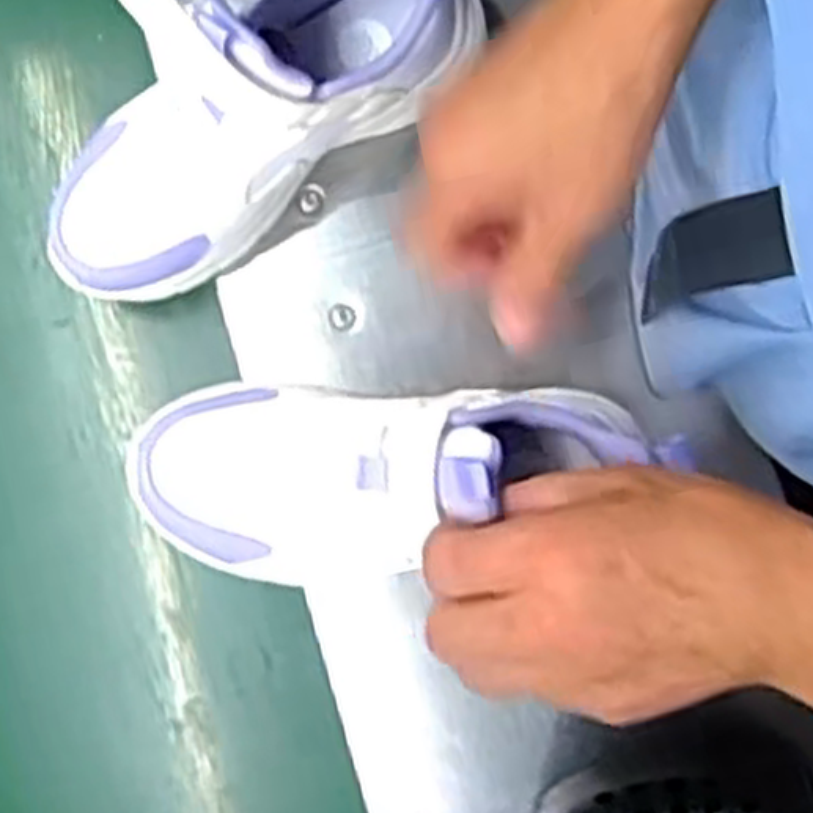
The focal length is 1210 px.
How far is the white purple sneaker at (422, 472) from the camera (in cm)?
53.4
